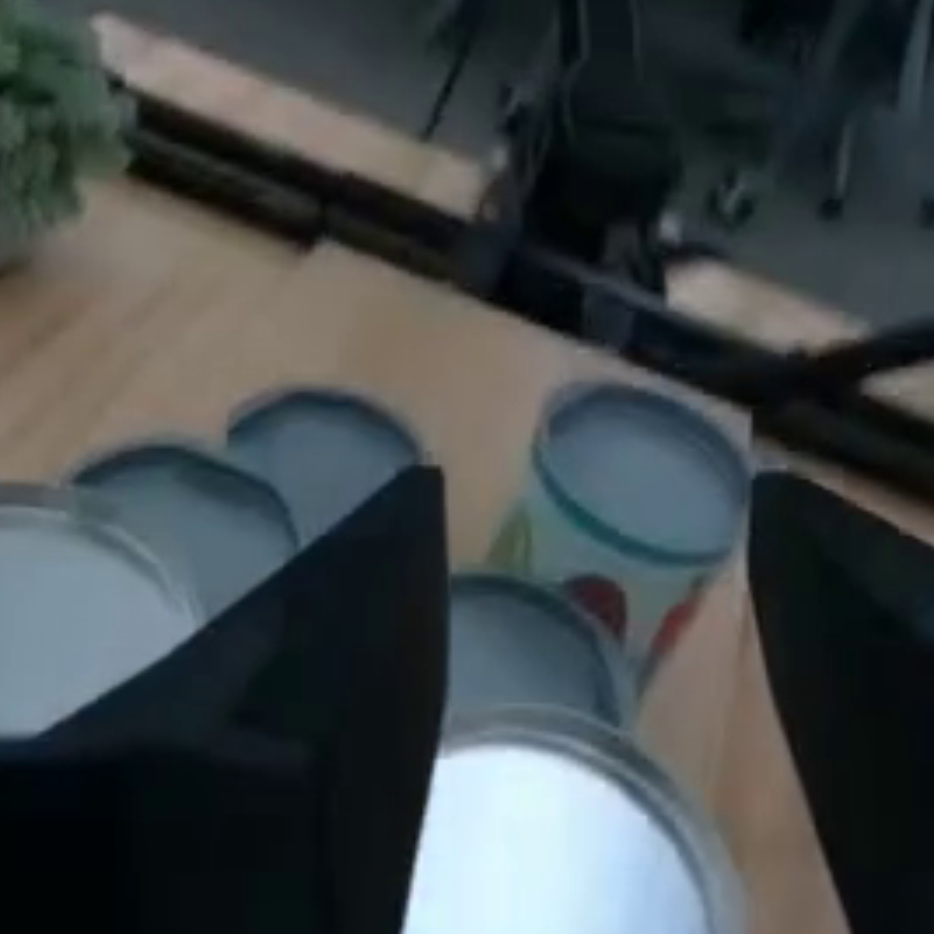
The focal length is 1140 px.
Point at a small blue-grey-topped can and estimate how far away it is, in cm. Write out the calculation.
Position in the image: (620, 529)
Edges: (532, 453), (711, 569)
Size in the image = √((711 - 532)² + (569 - 453)²) = 213 px
Real size ≈ 5.5 cm
Distance from the camera = focal length × real size / size in the image = 1140 × 5.5 / 213 = 29.4 cm
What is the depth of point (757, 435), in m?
0.719
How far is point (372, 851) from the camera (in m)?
0.071
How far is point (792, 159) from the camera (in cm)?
275.1
